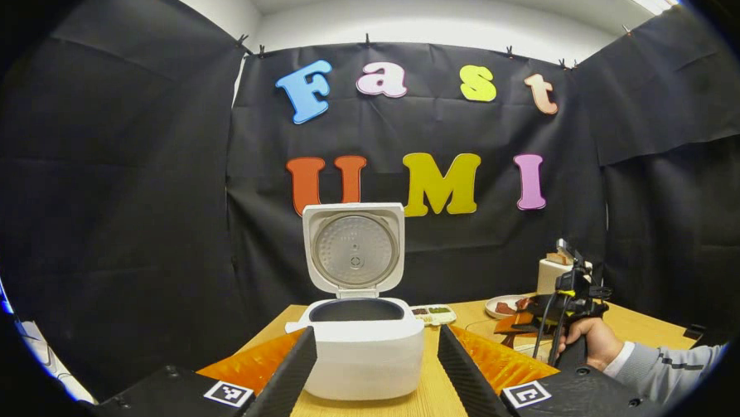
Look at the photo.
- Find the depth of the white rice cooker at <365, 343>.
- 32.3cm.
- What's the straight distance from the point at <311, 92> over to the white rice cooker at <365, 343>?
- 109.4cm.
- Along the viewing direction, how far away is the point at <311, 92>?
- 103.9cm.
- What's the 3D distance the point at <374, 25> to the point at <217, 197>?
- 125.3cm.
